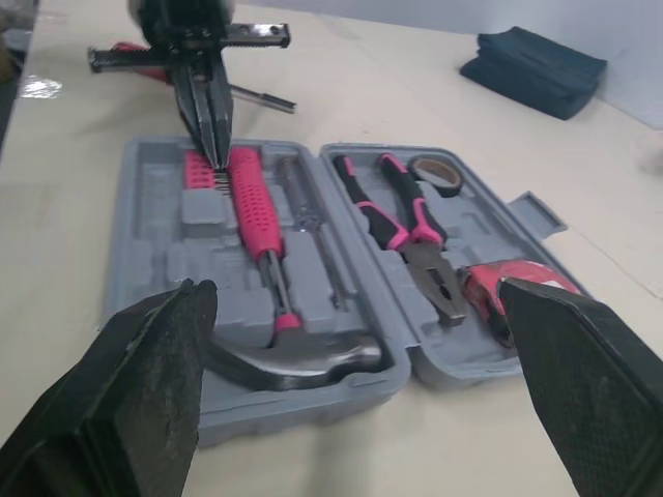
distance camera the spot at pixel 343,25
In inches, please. 26.3
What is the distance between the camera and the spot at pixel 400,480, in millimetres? 155
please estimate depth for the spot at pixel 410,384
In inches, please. 7.3
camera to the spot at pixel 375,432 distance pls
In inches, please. 6.6
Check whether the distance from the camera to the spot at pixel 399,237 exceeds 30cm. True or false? false
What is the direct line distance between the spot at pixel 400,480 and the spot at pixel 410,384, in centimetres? 4.2
